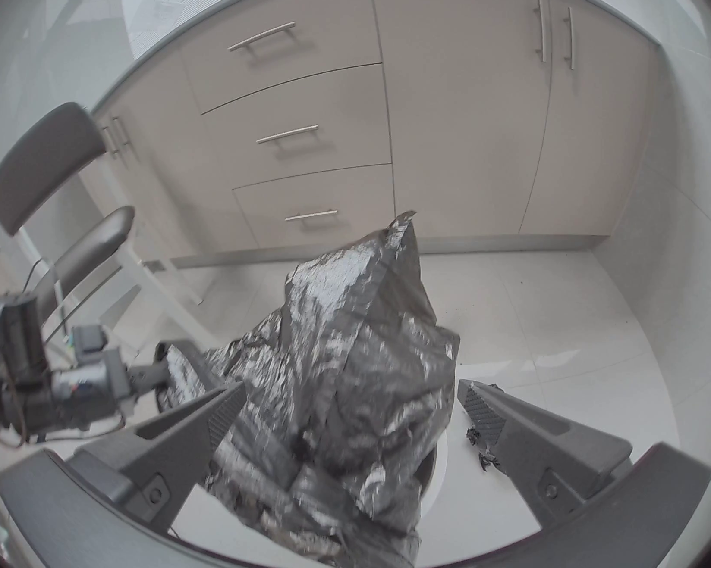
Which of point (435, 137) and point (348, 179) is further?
point (348, 179)

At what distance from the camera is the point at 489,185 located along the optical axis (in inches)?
19.05

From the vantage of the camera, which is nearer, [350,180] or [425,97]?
[425,97]

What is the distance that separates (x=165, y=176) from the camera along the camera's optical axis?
0.519 metres

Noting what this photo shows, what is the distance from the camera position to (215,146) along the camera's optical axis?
461mm

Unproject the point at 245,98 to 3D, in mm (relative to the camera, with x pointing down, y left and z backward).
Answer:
(-420, 247, -375)

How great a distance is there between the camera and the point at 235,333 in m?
0.633

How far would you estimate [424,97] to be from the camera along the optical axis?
14.25 inches

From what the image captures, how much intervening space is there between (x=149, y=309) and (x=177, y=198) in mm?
546

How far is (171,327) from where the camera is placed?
26.52 inches

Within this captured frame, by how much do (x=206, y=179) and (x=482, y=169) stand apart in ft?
2.453

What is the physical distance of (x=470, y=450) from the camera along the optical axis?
1.145 feet

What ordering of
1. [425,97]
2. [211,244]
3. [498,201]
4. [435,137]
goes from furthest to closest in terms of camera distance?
1. [211,244]
2. [498,201]
3. [435,137]
4. [425,97]

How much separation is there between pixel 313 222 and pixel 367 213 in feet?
0.518

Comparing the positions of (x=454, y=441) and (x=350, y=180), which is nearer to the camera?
(x=454, y=441)

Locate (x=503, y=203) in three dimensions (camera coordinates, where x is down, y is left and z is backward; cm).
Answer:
(-21.0, -39.7, -51.2)

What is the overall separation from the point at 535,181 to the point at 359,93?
1.582 ft

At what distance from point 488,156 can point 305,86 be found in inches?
17.31

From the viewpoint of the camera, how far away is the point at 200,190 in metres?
0.560

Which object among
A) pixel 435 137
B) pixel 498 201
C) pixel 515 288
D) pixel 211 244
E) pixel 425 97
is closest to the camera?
pixel 425 97

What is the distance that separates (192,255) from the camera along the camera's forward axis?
775mm

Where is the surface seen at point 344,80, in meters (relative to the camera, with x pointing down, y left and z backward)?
(-0.412, 0.018, -0.351)

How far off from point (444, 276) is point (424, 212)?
0.212 meters
